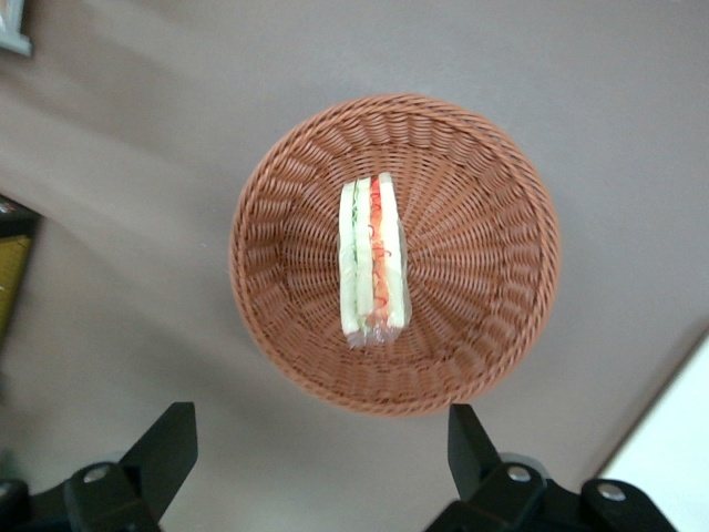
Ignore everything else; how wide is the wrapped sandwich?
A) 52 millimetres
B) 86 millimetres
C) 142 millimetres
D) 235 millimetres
A)
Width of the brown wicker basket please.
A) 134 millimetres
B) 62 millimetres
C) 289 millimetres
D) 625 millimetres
C)
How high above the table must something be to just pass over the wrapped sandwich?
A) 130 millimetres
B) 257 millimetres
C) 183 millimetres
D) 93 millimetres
A)
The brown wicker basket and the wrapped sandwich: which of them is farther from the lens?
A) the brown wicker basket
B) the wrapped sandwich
A)
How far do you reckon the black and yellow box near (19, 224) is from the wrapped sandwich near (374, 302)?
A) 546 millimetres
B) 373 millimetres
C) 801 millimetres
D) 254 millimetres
B)
